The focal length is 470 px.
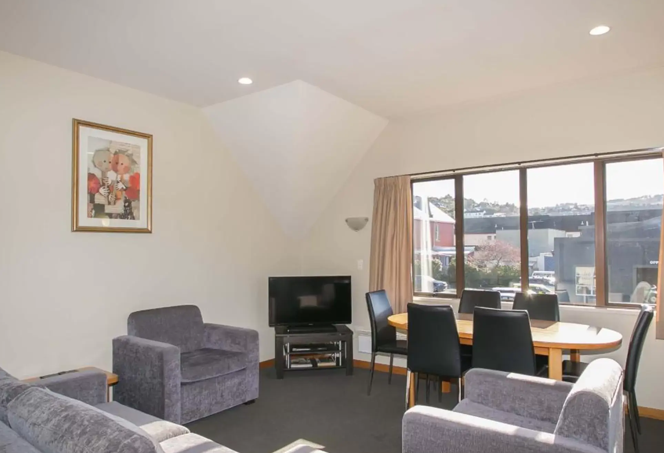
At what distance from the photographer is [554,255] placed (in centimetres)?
421

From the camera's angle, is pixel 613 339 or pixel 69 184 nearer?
pixel 613 339

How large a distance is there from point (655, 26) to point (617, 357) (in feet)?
8.23

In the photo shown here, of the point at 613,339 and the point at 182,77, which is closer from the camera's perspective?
the point at 613,339

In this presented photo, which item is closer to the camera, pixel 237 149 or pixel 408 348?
pixel 408 348

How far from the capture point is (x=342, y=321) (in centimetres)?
516

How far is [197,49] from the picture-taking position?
11.0ft

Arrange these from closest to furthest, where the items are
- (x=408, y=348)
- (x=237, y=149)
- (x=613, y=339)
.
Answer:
(x=613, y=339)
(x=408, y=348)
(x=237, y=149)

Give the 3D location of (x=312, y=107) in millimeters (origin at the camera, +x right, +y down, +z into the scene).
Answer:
(-167, -1064, 4256)

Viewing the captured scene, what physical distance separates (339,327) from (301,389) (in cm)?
95

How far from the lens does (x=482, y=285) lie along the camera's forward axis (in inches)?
182

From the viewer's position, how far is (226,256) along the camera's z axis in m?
4.94

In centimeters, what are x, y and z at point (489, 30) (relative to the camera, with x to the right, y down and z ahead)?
(100, -124, 298)

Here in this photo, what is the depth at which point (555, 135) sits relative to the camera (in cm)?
412

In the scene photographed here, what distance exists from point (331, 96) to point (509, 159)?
5.81 feet

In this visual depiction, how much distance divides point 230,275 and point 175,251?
70 cm

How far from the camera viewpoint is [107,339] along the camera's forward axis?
390 cm

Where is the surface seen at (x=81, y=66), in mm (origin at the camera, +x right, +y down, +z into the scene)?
(-1908, -1215, 3676)

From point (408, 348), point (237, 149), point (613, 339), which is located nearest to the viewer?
point (613, 339)

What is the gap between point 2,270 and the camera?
10.9 feet

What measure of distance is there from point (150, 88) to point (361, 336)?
10.9ft

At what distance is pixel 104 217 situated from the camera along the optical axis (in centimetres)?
392

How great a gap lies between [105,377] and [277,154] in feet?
8.49
